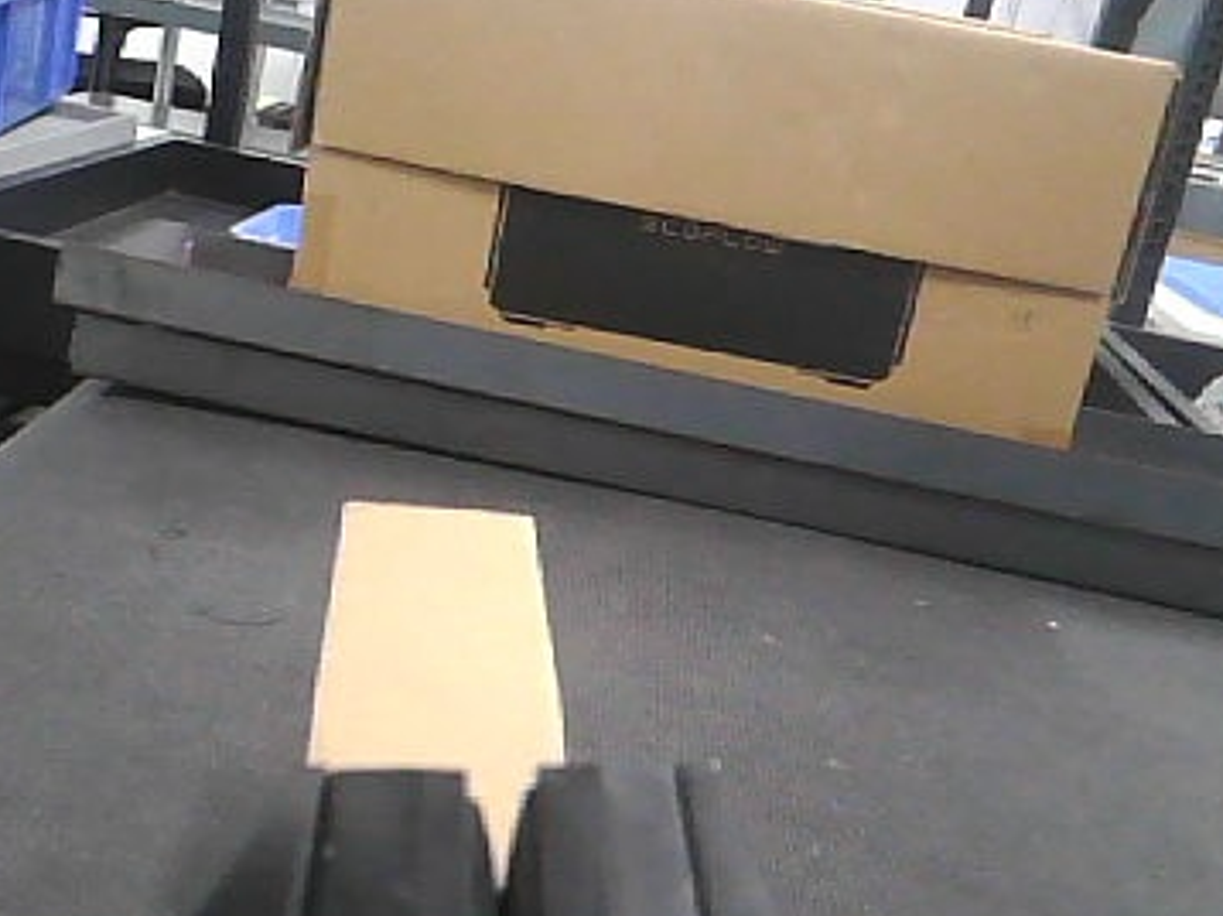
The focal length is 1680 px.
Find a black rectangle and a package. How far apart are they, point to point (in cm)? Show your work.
Black rectangle: pixel (688, 281), depth ~ 95.2 cm
Package: pixel (831, 196), depth ~ 92.9 cm
Difference in the image plane ~ 8.8 cm
Depth difference = 95.2 - 92.9 = 2.3 cm
Distance = sqrt(difference in the image plane**2 + depth difference**2) = sqrt(8.8**2 + 2.3**2) = 9.1 cm
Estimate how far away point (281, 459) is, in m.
0.914
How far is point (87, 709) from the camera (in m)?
0.625
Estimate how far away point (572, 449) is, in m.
0.957
